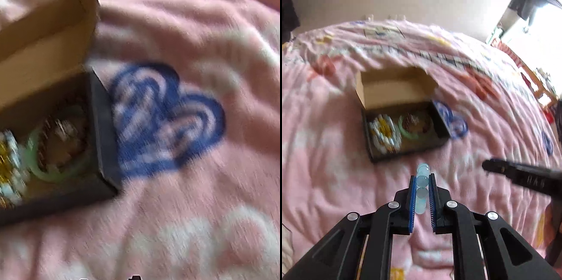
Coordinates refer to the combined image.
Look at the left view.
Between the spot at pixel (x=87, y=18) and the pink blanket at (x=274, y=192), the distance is 23.2 cm.
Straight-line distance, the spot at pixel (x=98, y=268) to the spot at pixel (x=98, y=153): 8.1 cm.
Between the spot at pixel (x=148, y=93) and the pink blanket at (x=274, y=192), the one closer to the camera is the pink blanket at (x=274, y=192).
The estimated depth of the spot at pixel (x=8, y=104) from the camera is 25.8 cm.
